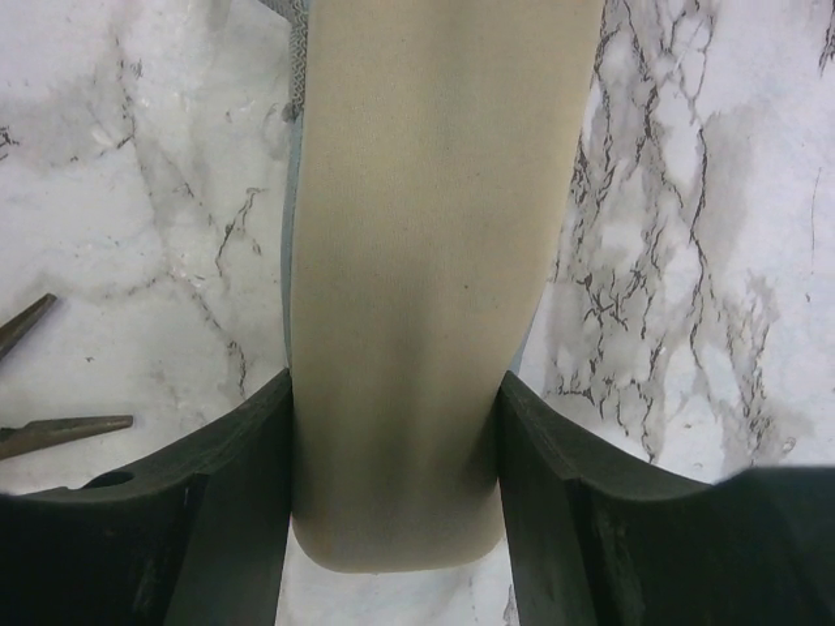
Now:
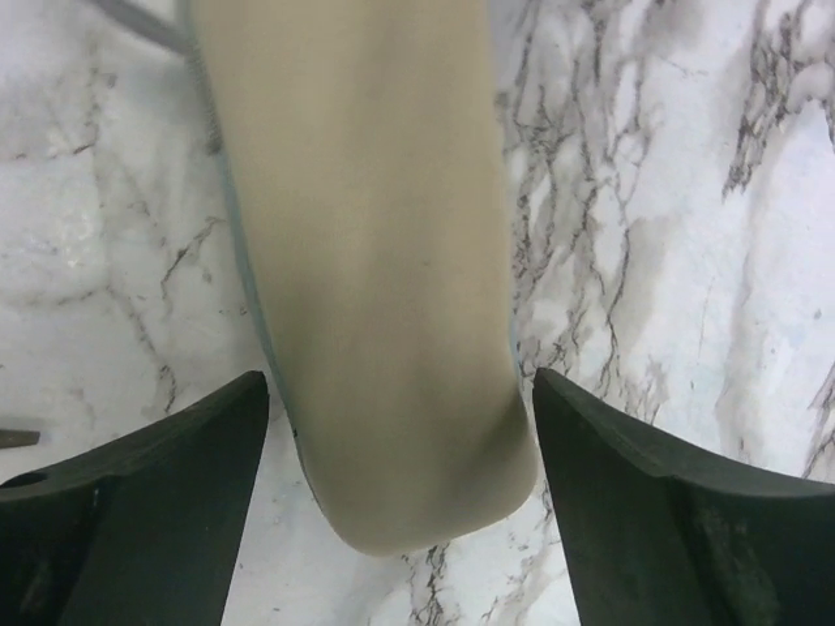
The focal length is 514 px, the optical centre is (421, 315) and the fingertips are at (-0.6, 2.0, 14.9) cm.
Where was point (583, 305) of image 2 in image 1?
[660, 223]
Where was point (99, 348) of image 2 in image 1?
[171, 332]
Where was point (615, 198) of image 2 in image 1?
[680, 95]
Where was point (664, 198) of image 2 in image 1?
[743, 84]
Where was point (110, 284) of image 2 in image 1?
[169, 269]
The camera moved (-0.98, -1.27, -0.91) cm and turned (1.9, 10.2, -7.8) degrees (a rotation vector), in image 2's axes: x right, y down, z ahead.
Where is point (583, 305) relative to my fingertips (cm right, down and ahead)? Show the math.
Match in image 1: (660, 223)
Lens distortion: small
Corrected for the turn = (660, 223) rotated by (-1.9, -10.2, 7.8) degrees = (564, 271)
Shift in y = 271 - 305 = -34 px
Pixels from centre = 271 - 315 = -44 px
Depth = (focal length · move down - pixels from centre · move ahead) / shift = (514 · (-1.27) - (-44) · (-0.91)) / (-34) = (-652.78 - 40.04) / (-34) = -692.82 / (-34) = 20.4 cm
Right of the camera = (x - centre x) · depth / focal length = (583 - 421) · 20.4 / 514 = 6.4 cm
Down from the camera = (y - centre y) · depth / focal length = (305 - 315) · 20.4 / 514 = -0.4 cm
From the fingertips = (right, down, depth) - fingertips = (6.4, -0.4, 20.4) - (-0.6, 2.0, 14.9) = (7.0, -2.4, 5.5) cm
Would the fingertips close on that exact spot? no
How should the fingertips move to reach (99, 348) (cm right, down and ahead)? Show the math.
Match in image 1: (171, 332)
Lens distortion: small
Corrected for the turn = (171, 332) rotated by (-1.9, -10.2, 7.8) degrees = (45, 307)
Shift in x = 45 - 99 = -54 px
Pixels from centre = 45 - 421 = -376 px
Depth = (focal length · move right - pixels from centre · move ahead) / shift = (514 · (-0.98) - (-376) · (-0.91)) / (-54) = (-503.72 - 342.16) / (-54) = -845.88 / (-54) = 15.7 cm
Right of the camera = (x - centre x) · depth / focal length = (99 - 421) · 15.7 / 514 = -9.8 cm
Down from the camera = (y - centre y) · depth / focal length = (348 - 315) · 15.7 / 514 = 1.0 cm
From the fingertips = (right, down, depth) - fingertips = (-9.8, 1.0, 15.7) - (-0.6, 2.0, 14.9) = (-9.2, -1.0, 0.8) cm
Would the fingertips close on that exact spot? no
